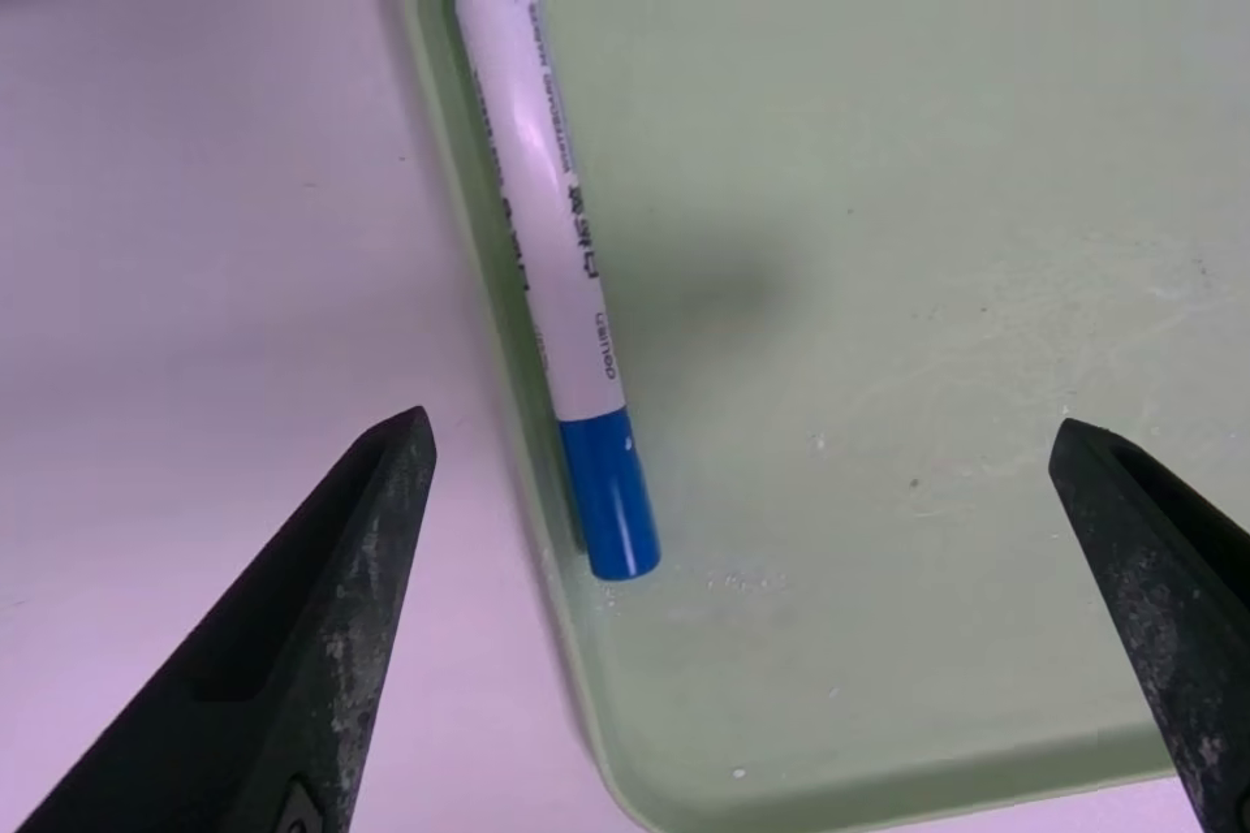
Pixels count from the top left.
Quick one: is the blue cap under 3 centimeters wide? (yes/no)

Yes.

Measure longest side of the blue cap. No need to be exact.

4 centimeters.

